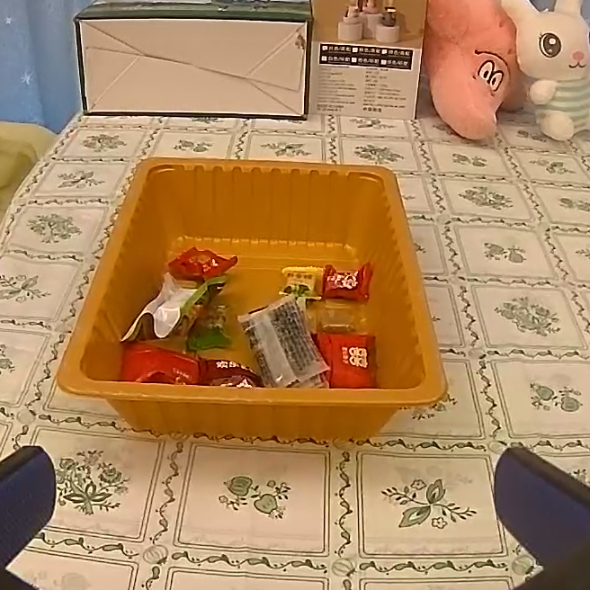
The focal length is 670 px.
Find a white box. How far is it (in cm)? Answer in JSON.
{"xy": [156, 48], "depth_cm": 74.0}
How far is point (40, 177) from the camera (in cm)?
66.2
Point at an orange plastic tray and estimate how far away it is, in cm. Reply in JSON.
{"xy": [265, 214], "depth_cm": 57.2}
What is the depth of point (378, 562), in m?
0.34
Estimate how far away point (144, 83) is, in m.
0.77
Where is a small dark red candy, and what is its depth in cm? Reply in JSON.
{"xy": [345, 352], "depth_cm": 44.0}
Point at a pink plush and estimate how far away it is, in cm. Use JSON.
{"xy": [470, 43], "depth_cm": 75.9}
